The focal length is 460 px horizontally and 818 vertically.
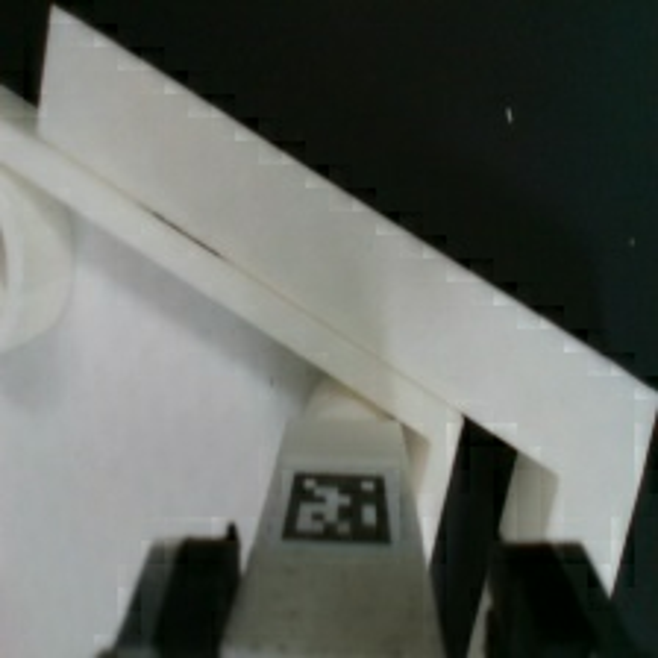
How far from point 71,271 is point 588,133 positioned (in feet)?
0.545

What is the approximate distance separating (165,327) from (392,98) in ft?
0.278

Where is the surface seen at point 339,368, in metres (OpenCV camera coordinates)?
(0.002, 0.007, 0.125)

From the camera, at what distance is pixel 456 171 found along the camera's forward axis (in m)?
0.146

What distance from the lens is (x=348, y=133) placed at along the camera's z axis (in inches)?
5.80

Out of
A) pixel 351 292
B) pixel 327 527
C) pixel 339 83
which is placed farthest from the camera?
pixel 339 83

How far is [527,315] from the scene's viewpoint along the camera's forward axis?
0.120 metres

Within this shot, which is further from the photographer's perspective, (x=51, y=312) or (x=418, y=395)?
(x=51, y=312)

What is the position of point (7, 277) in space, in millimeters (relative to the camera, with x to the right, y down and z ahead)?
(-92, -7, 131)

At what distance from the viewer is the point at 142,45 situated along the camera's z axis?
14.9 cm

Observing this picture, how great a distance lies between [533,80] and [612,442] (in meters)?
0.064

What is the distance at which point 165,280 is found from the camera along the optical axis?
0.153 metres

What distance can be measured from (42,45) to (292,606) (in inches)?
5.64

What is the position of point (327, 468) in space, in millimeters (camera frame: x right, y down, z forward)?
(-1, 16, 92)

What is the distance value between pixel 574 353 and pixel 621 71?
2.22 inches

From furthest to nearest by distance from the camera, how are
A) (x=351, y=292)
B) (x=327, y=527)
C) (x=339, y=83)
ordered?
(x=339, y=83) > (x=351, y=292) > (x=327, y=527)

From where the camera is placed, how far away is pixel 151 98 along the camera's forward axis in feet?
0.402

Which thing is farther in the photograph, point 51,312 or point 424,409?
point 51,312

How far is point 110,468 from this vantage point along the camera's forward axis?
0.160 m

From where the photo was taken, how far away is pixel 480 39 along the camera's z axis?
142mm

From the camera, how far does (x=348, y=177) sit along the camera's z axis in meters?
0.148

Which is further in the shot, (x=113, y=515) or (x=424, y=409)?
(x=113, y=515)

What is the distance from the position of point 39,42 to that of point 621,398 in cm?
18.4
